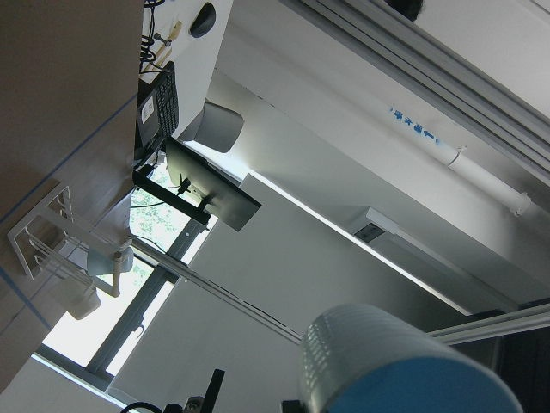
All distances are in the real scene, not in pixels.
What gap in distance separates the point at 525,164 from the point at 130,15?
0.61 metres

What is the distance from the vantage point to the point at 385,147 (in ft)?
8.43

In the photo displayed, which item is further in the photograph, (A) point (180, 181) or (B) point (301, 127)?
(B) point (301, 127)

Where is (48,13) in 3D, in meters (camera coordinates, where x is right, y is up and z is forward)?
(-0.261, 0.225, 0.457)

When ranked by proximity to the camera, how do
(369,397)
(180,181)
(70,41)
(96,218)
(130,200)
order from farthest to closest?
(180,181)
(130,200)
(96,218)
(70,41)
(369,397)

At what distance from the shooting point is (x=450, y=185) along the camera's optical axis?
8.580ft

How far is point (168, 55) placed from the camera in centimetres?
112.1

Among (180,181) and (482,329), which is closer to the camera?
(482,329)

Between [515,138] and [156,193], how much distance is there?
105.5cm

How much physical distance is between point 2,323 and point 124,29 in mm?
681

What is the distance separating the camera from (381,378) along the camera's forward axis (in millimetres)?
163

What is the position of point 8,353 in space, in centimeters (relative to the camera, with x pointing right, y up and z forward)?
(-67.9, -36.7, 100.9)

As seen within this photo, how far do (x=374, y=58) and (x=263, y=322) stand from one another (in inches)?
45.23

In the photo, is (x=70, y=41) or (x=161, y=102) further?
(x=161, y=102)

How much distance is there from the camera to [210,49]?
56.53 inches

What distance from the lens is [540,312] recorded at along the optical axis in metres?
0.80

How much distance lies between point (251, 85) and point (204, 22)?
1.28 meters

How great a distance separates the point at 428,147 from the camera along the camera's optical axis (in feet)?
8.34

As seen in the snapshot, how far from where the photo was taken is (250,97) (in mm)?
2453

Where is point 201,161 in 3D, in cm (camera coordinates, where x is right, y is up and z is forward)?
(-20.1, 12.9, 108.6)

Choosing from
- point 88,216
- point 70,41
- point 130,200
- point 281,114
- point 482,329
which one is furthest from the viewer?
point 281,114

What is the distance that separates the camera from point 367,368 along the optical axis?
16.2 centimetres

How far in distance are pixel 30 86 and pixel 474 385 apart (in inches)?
22.26
